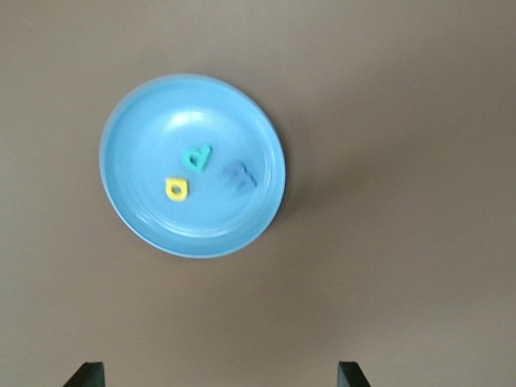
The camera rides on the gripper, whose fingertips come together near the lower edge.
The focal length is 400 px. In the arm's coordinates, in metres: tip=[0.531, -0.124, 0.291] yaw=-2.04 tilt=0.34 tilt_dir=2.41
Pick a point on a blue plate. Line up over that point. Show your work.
Blue plate: at (193, 161)
Spot straight below the gripper: (261, 170)
Error right in the image ≈ -0.074 m
Error up in the image ≈ 0.009 m
Image right, in the arm's axes = (cos(yaw), sin(yaw)) = (cos(-2.04), sin(-2.04)) = (-0.452, -0.892)
Image up, in the arm's axes = (-sin(yaw), cos(yaw)) = (0.892, -0.452)
Move = error right × image right + error up × image up = -0.074 × (-0.452, -0.892) + 0.009 × (0.892, -0.452) = (0.041, 0.062) m
New position = tip + move = (0.531, -0.124) + (0.041, 0.062) = (0.572, -0.062) m
Distance to move = √(0.041² + 0.062²) = 0.074 m
Already lined up (within 0.02 m)? 0.074 ≥ 0.02, so no
